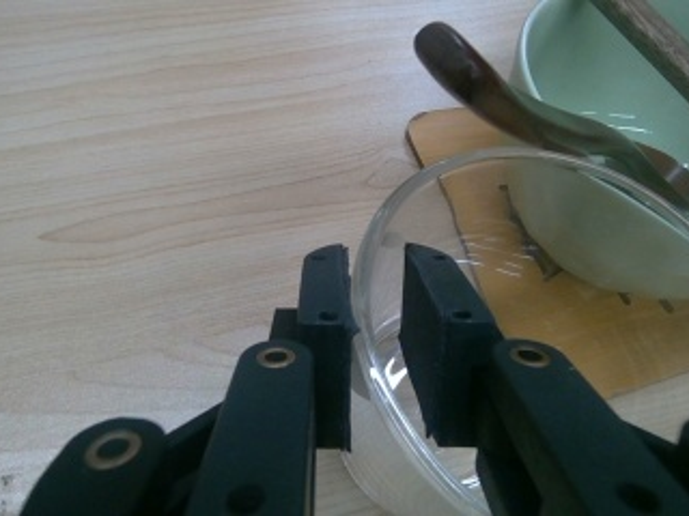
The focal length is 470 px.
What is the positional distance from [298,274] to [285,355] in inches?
3.93

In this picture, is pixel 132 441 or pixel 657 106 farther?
pixel 657 106

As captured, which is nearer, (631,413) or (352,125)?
(631,413)

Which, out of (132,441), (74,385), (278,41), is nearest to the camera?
(132,441)

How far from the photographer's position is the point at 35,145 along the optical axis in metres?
0.187

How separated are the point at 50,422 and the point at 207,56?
174mm

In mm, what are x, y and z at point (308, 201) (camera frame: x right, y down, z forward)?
(-15, -23, 189)

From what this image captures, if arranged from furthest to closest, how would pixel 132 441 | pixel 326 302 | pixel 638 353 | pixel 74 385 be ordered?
pixel 638 353, pixel 74 385, pixel 326 302, pixel 132 441

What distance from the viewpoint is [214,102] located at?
0.691ft

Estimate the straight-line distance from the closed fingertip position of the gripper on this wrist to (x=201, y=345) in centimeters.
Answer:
7.1

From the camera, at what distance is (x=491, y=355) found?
7.4 centimetres

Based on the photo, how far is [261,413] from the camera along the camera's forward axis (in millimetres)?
60

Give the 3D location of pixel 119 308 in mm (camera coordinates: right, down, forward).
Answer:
(-78, 17, 157)

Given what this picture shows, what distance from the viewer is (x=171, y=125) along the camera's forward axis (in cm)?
20.0

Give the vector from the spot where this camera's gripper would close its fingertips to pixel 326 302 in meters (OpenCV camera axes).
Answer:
(-0.008, 0.001, -0.030)

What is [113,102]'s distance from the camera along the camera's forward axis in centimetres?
20.3

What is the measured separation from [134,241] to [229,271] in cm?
3.8

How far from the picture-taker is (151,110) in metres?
0.204

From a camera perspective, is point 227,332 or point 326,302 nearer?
point 326,302

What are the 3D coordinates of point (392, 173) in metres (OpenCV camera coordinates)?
(0.020, -0.036, 0.202)

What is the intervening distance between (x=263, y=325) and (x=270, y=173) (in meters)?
0.068

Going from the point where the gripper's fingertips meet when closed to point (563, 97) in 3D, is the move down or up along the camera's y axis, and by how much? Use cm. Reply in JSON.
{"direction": "up", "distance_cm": 7.3}

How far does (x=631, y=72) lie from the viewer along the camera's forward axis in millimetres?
192

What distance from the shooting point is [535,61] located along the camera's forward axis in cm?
16.7

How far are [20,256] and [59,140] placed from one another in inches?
2.21

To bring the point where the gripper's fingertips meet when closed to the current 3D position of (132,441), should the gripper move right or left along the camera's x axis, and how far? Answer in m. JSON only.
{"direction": "left", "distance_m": 0.032}

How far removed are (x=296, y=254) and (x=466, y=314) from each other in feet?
0.344
